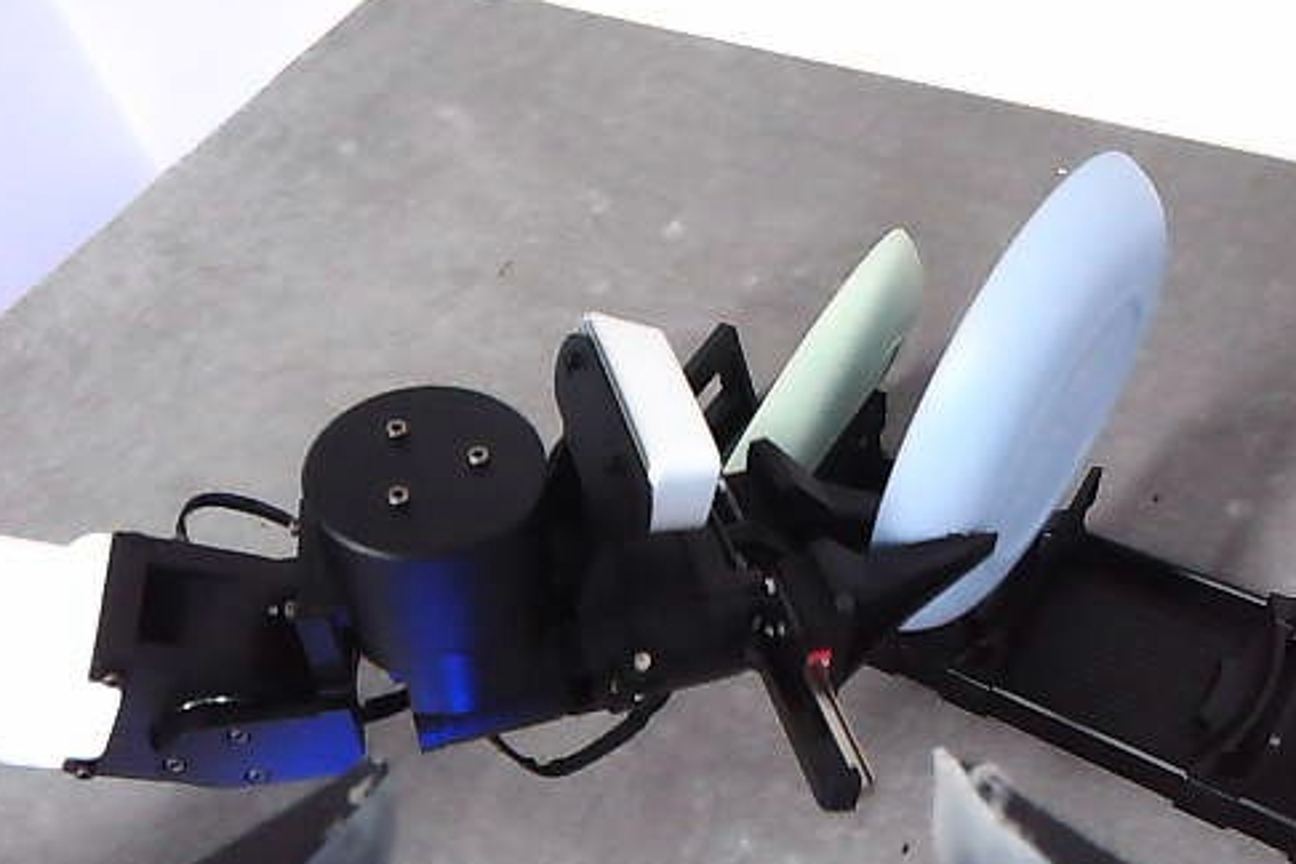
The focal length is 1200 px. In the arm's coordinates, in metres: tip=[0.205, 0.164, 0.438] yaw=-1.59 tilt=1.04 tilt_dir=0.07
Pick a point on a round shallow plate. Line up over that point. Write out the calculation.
Round shallow plate: pixel (846, 350)
Where the gripper would land: below the picture
Offset right in the picture ~ 0.034 m
Offset up in the picture ~ 0.314 m
Picture right, in the arm's axes = (cos(yaw), sin(yaw)) = (cos(-1.59), sin(-1.59)) = (-0.019, -1.000)
Picture up, in the arm's axes = (-sin(yaw), cos(yaw)) = (1.000, -0.019)
Move = offset right * picture right + offset up * picture up = 0.034 * (-0.019, -1.000) + 0.314 * (1.000, -0.019) = (0.313, -0.040) m
New position = tip + move = (0.205, 0.164) + (0.313, -0.040) = (0.518, 0.124) m
Length of the move = sqrt(0.313**2 + (-0.040)**2) = 0.316 m
Lined up already (within 0.02 m)? 0.316 >= 0.02, so no
